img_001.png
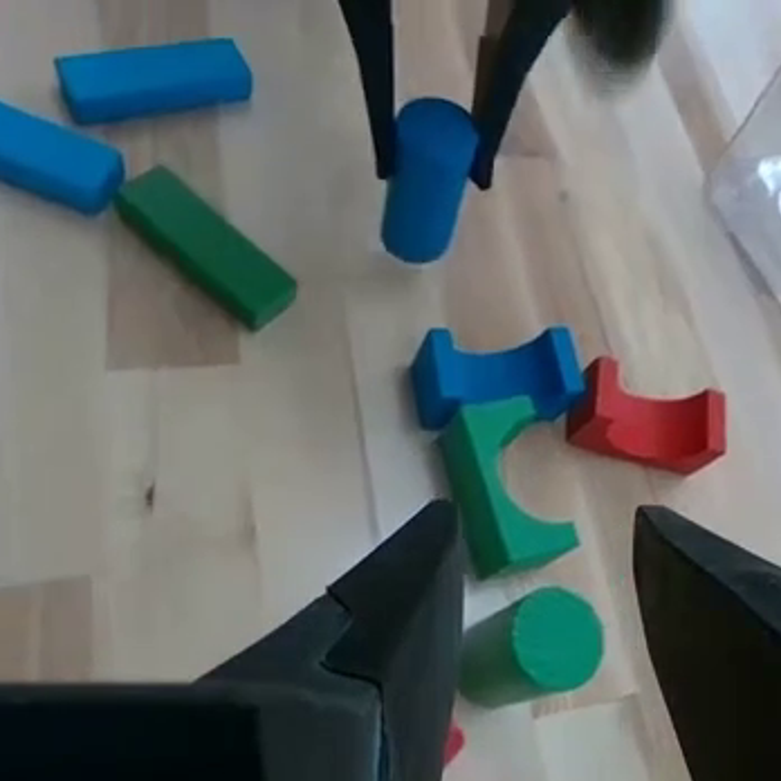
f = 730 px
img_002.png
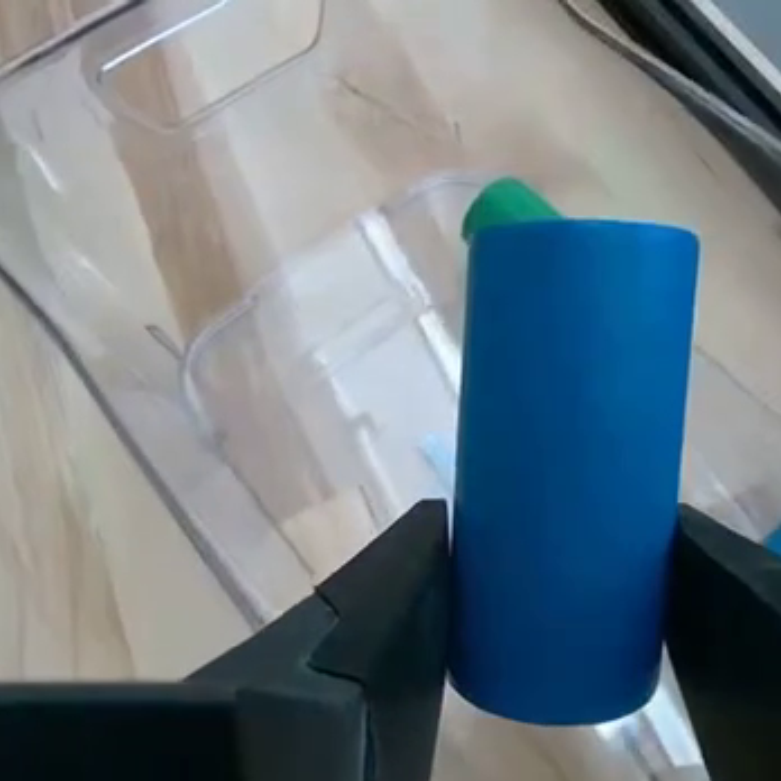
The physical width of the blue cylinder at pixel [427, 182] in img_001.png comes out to 2.7 centimetres.
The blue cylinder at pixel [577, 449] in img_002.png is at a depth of 8.7 centimetres.
